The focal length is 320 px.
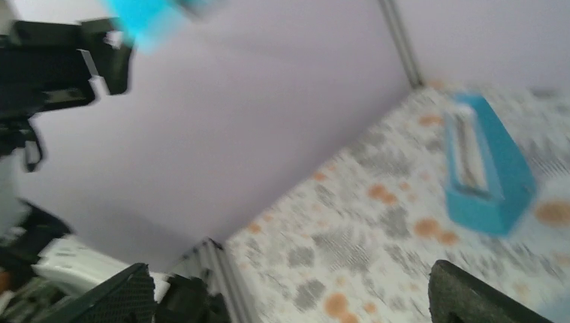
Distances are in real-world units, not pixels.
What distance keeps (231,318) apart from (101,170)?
0.417 metres

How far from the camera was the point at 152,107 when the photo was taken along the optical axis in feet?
2.293

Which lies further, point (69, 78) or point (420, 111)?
point (420, 111)

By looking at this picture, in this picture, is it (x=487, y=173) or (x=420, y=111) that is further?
(x=420, y=111)

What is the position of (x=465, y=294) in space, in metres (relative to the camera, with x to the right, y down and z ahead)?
(0.042, 0.031, 0.073)

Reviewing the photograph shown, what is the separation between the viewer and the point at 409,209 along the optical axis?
0.580 meters

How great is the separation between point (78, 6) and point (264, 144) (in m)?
0.464

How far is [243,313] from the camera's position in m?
0.592

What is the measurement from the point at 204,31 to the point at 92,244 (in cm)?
54.4

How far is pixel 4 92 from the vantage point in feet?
0.765

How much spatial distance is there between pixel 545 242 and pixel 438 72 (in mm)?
558

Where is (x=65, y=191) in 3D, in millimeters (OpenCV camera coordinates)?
(-468, 63, 684)

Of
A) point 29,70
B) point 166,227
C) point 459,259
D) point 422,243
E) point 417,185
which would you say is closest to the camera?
point 29,70

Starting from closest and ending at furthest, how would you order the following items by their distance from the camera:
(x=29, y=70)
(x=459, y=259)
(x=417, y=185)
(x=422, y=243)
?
(x=29, y=70), (x=459, y=259), (x=422, y=243), (x=417, y=185)

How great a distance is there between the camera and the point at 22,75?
0.812ft

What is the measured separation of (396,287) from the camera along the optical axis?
47.8 centimetres

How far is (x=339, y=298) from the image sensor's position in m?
0.516

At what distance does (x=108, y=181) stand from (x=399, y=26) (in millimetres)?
809

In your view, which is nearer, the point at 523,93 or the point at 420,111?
the point at 523,93

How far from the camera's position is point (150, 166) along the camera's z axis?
0.733 m

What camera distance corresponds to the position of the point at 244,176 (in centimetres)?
82.5

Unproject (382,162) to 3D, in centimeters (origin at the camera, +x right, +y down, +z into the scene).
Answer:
(22.0, 0.3, 72.5)

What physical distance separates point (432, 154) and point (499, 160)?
243mm
